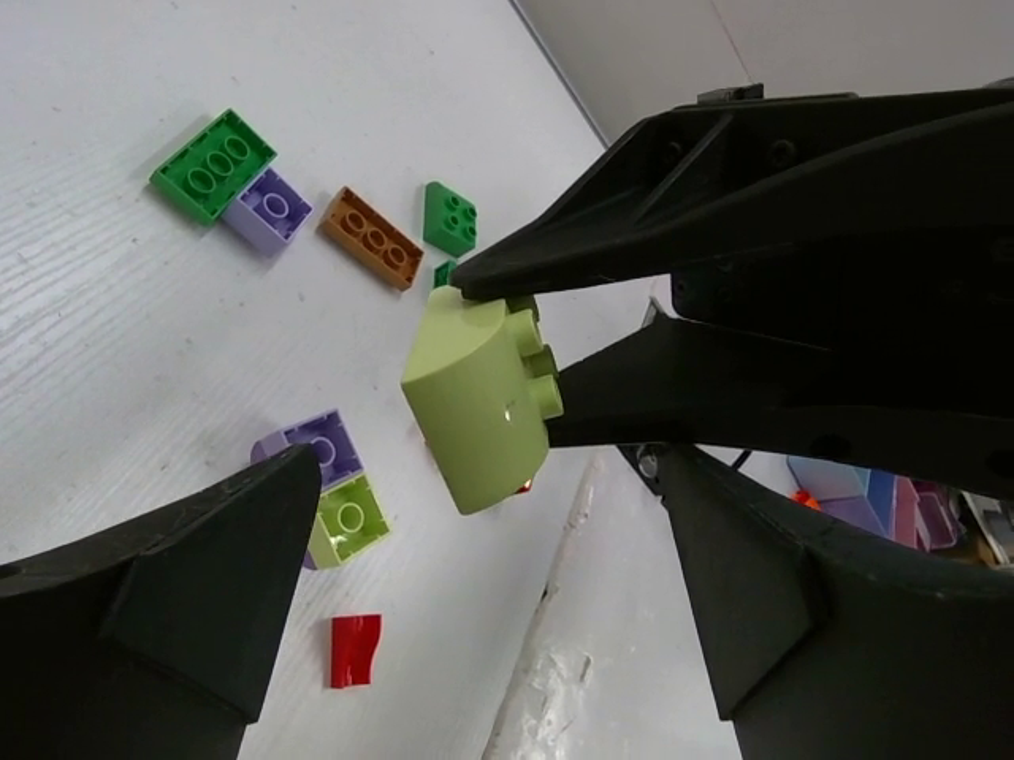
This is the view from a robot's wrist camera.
Prompt: I'm curious how long the orange brick at (368, 238) is. [metres]
Response: 0.067 metres.

Prompt: Figure out whether the green brick at (214, 163) or the orange brick at (368, 238) is nearer the camera.
Response: The green brick.

Prompt: I want to know how far the purple brick at (266, 211) is from the camera. [metres]
Response: 0.311 metres.

